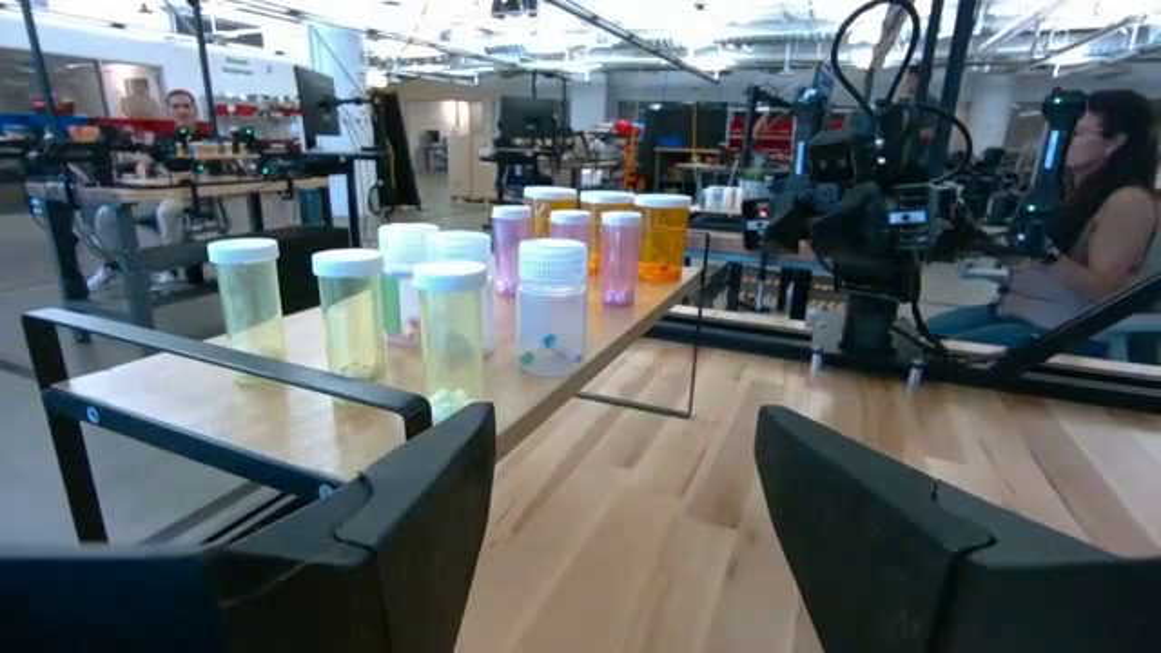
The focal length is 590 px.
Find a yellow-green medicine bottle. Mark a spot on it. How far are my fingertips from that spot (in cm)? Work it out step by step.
Where the fingertips would meet: pixel (638, 434), depth ~ 11.0 cm
Yellow-green medicine bottle: pixel (349, 269), depth ~ 22.4 cm
Ahead = object depth - fingertip depth = 22.4 - 11.0 = 11.4 cm
Right of the fingertips ~ -10.0 cm
Down from the fingertips ~ -4.3 cm
Distance = sqrt(ahead**2 + right**2 + down**2) = sqrt(11.4**2 + (-10.0)**2 + (-4.3)**2) = 15.8 cm
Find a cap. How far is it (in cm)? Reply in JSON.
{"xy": [236, 251], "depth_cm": 24.0}
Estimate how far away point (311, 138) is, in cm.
395.9
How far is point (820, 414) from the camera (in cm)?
58.2
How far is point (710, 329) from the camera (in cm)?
78.8
